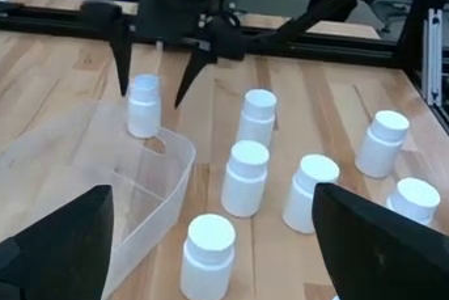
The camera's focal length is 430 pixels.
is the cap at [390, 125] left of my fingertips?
No.
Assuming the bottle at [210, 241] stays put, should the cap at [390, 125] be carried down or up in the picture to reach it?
Down.
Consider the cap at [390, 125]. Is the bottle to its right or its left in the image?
Left.
